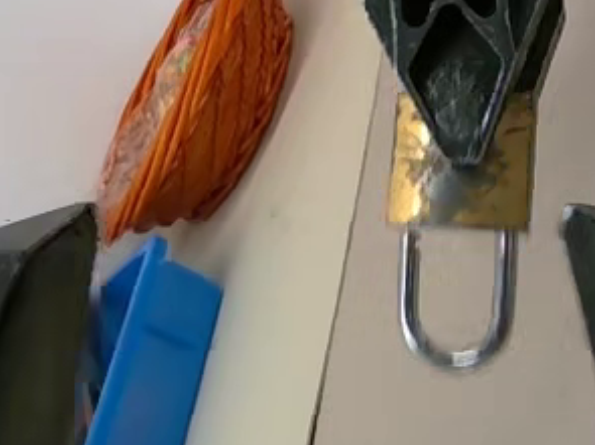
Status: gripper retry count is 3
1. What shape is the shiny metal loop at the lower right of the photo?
It is a U shape with a rounded bottom.
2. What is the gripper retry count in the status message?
3 retries
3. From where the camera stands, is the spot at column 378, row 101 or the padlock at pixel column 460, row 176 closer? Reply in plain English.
The padlock at pixel column 460, row 176, by the look of it.
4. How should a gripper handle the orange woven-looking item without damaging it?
Grip it gently around its sides, so that its strands aren't crushed or bent.
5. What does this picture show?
A close view past dark gripper parts shows a brass padlock with a silver shackle on a pale surface, with an orange basket-like item and a blue plastic container to the left.
